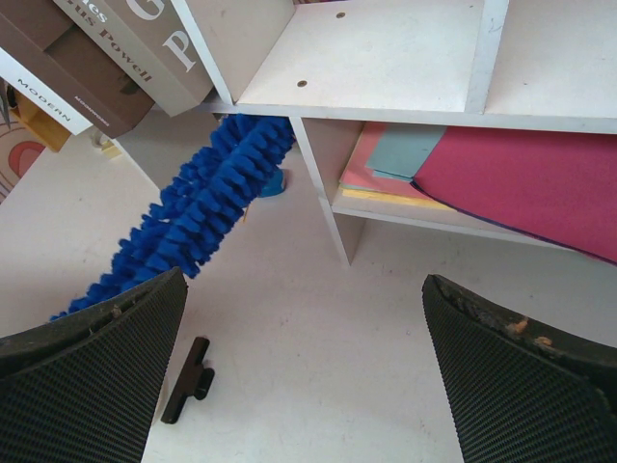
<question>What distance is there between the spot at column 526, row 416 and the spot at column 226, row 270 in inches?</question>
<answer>18.8</answer>
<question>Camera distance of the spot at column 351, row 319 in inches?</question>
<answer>17.5</answer>
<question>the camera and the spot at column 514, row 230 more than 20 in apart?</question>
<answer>No</answer>
